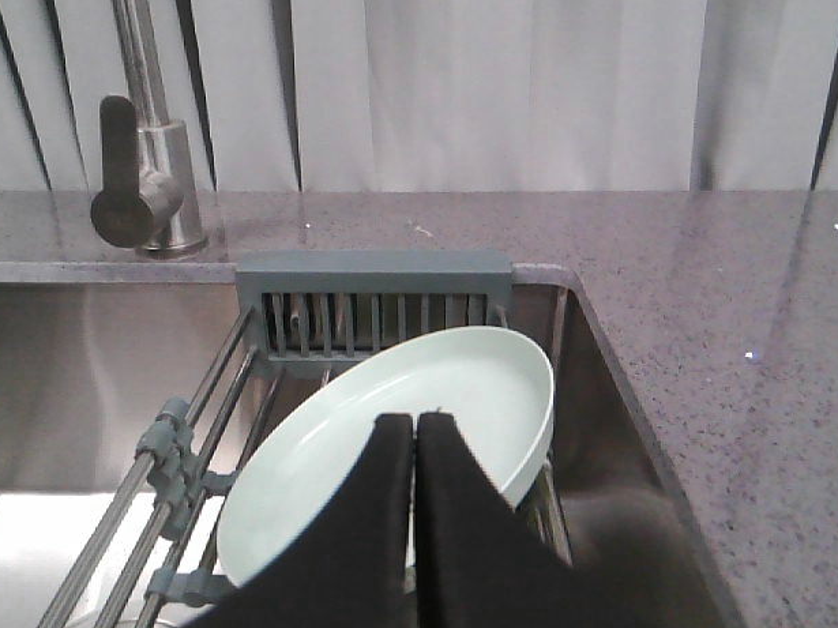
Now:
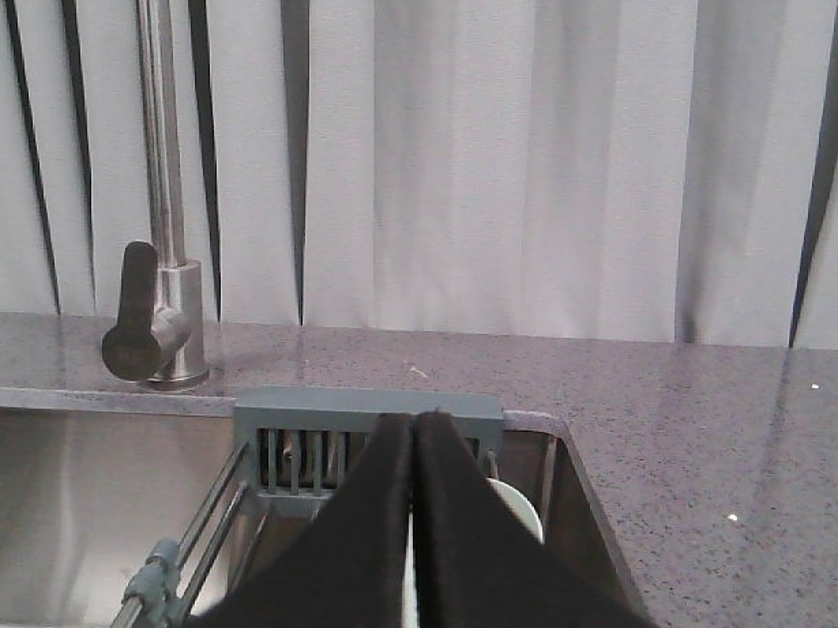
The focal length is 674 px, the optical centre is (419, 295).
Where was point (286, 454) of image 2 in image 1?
[294, 319]
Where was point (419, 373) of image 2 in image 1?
[424, 233]
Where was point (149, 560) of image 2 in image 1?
[159, 418]
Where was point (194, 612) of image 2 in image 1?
[212, 467]
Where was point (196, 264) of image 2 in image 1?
[181, 124]
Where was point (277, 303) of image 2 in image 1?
[273, 167]
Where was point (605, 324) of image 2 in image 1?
[618, 175]
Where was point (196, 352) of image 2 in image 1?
[192, 219]
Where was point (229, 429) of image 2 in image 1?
[234, 295]
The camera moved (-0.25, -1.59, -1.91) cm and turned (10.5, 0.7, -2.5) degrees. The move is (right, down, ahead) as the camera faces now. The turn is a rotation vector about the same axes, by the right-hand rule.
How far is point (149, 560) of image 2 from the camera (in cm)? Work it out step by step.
Same point in image 1: (159, 418)
Lens distortion: small
Corrected for the turn = (159, 418) rotated by (-10.5, -0.7, 2.5) degrees = (128, 540)
Parallax in x = 128 - 149 = -21 px
Pixels from centre = 128 - 419 = -291 px
Depth = (focal length · move right - pixels from centre · move ahead) / parallax = (674 · (-0.25) - (-291) · (-1.91)) / (-21) = (-168.5 - 555.81) / (-21) = -724.31 / (-21) = 34.5 cm
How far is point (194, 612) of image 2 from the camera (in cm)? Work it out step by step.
Same point in image 1: (212, 467)
Lens distortion: small
Corrected for the turn = (212, 467) rotated by (-10.5, -0.7, 2.5) degrees = (178, 597)
Parallax in x = 178 - 194 = -16 px
Pixels from centre = 178 - 419 = -241 px
Depth = (focal length · move right - pixels from centre · move ahead) / parallax = (674 · (-0.25) - (-241) · (-1.91)) / (-16) = (-168.5 - 460.31) / (-16) = -628.81 / (-16) = 39.3 cm
